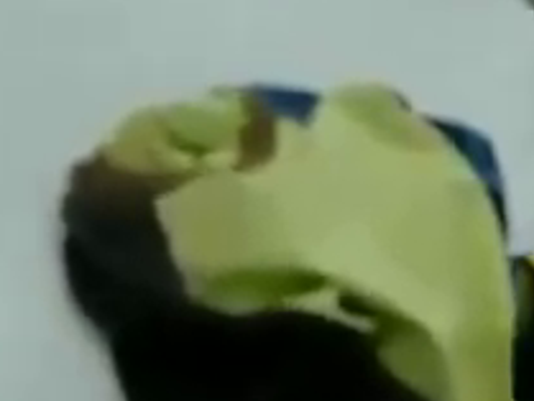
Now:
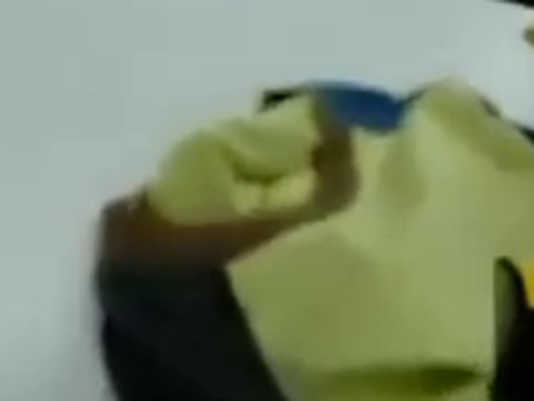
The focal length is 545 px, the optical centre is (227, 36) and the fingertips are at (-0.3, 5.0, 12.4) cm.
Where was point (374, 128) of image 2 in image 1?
[296, 118]
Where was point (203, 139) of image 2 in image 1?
[146, 115]
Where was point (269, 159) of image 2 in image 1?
[202, 135]
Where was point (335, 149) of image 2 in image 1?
[261, 133]
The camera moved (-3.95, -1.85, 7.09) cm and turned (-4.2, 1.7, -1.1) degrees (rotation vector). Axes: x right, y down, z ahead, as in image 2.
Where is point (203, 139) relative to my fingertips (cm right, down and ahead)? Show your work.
In image 1: (146, 115)
Lens distortion: small
Corrected for the turn = (146, 115) rotated by (4.2, -1.7, 1.1) degrees = (129, 73)
Disparity in x = 129 - 203 = -74 px
Pixels from centre = 129 - 227 = -98 px
Depth = (focal length · move right - pixels from centre · move ahead) / disparity = (545 · (-3.95) - (-98) · 7.09) / (-74) = (-2152.75 - (-694.82)) / (-74) = -1457.93 / (-74) = 19.7 cm
Right of the camera = (x - centre x) · depth / focal length = (203 - 227) · 19.7 / 545 = -0.9 cm
Down from the camera = (y - centre y) · depth / focal length = (139 - 36) · 19.7 / 545 = 3.7 cm
Offset = (right, down, depth) - fingertips = (-0.9, 3.7, 19.7) - (-0.3, 5.0, 12.4) = (-0.6, -1.3, 7.3) cm
Is that point where the fingertips would close? no
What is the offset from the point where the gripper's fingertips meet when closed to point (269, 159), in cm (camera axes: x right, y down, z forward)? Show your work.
In image 1: (202, 135)
Lens distortion: small
Corrected for the turn = (202, 135) rotated by (4.2, -1.7, 1.1) degrees = (185, 94)
Disparity in x = 185 - 269 = -84 px
Pixels from centre = 185 - 227 = -42 px
Depth = (focal length · move right - pixels from centre · move ahead) / disparity = (545 · (-3.95) - (-42) · 7.09) / (-84) = (-2152.75 - (-297.78)) / (-84) = -1854.97 / (-84) = 22.1 cm
Right of the camera = (x - centre x) · depth / focal length = (269 - 227) · 22.1 / 545 = 1.7 cm
Down from the camera = (y - centre y) · depth / focal length = (159 - 36) · 22.1 / 545 = 5.0 cm
Offset = (right, down, depth) - fingertips = (1.7, 5.0, 22.1) - (-0.3, 5.0, 12.4) = (2.0, 0.0, 9.7) cm
Is that point where the fingertips would close? no
